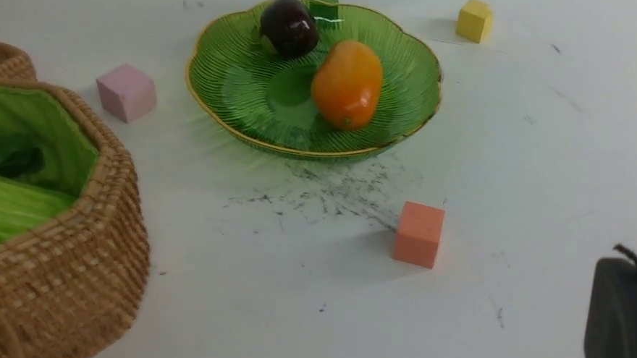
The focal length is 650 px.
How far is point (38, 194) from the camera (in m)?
0.433
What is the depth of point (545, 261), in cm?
54.8
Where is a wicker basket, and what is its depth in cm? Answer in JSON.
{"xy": [35, 301], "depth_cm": 37.4}
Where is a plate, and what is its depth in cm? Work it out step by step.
Position in the image: (248, 84)
Endpoints: (189, 61), (441, 98)
Span in pixels = sqrt((441 - 189)^2 + (98 - 61)^2) = 255 px
Physical span: about 24.4 cm
Depth = focal length * physical span / span in pixels = 650 * 24.4 / 255 = 62.2 cm
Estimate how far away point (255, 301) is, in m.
0.492
